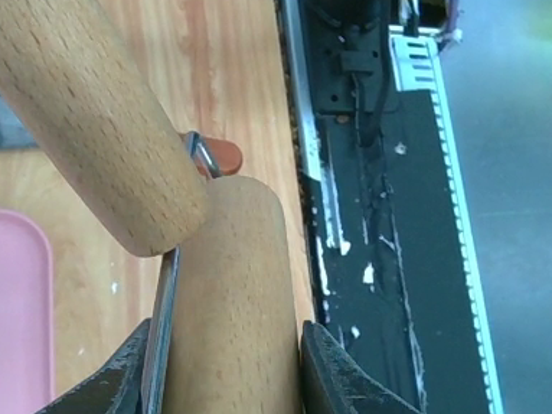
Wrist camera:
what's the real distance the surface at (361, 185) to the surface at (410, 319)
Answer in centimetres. 10.7 centimetres
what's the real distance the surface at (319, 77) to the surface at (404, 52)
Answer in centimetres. 8.5 centimetres
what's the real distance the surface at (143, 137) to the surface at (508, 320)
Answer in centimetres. 42.7 centimetres
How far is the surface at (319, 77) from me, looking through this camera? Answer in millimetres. 497 millimetres
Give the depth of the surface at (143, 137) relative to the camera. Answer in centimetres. 11.6 centimetres
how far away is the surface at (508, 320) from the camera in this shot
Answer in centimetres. 47.9 centimetres
